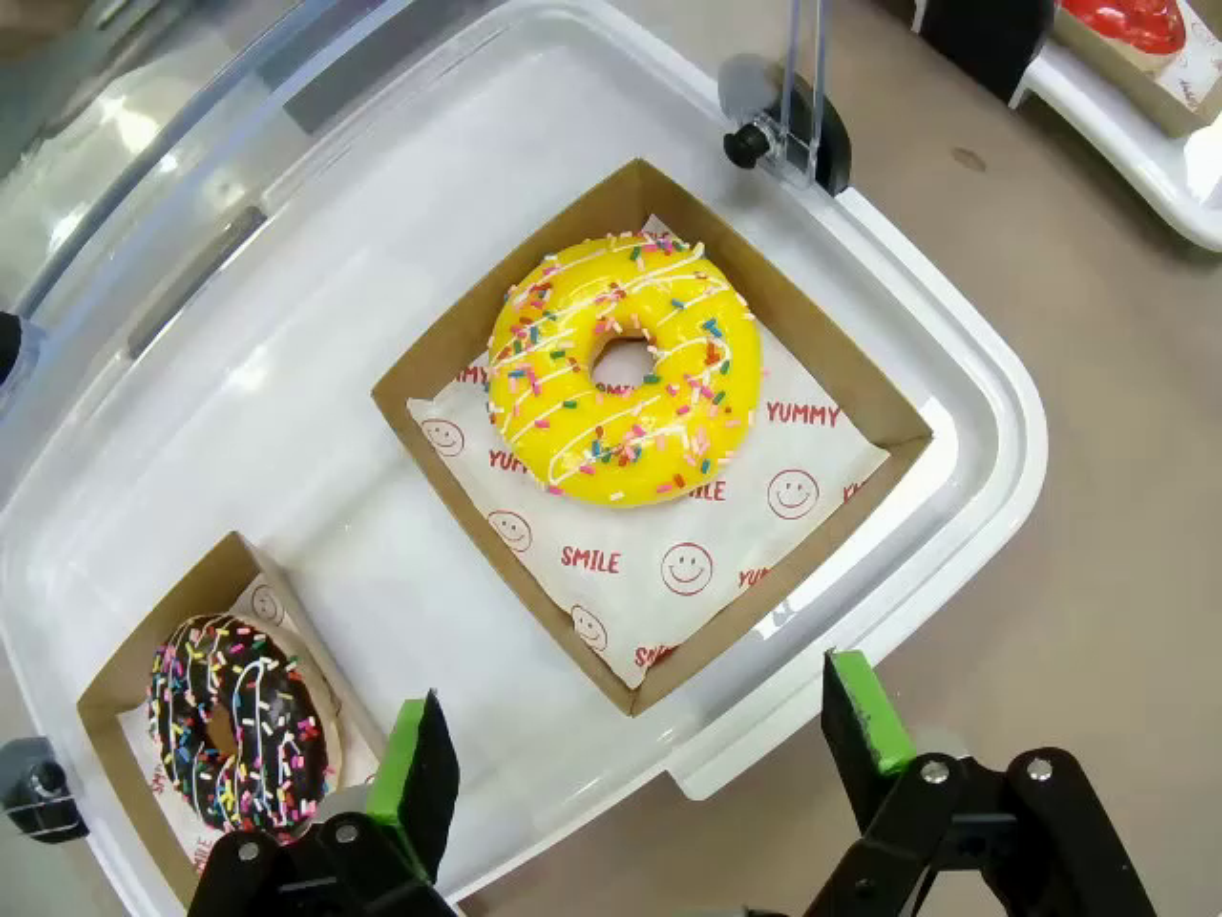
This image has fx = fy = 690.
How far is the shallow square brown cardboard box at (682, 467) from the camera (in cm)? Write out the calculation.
True size ≈ 14.7 cm
Edge pixels: (498, 264), (792, 588)
Size in the image = √((792 - 498)² + (588 - 264)²) = 438 px
Distance from the camera = focal length · true size / size in the image = 690 · 14.7 / 438 = 23.2 cm
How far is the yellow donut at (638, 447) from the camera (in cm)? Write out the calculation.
True size ≈ 9.1 cm
Edge pixels: (625, 234), (625, 505)
Size in the image = 505 - 234 = 271 px
Distance from the camera = focal length · true size / size in the image = 690 · 9.1 / 271 = 23.2 cm
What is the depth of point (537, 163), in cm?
27.3
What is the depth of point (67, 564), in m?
0.290
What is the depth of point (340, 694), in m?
0.232
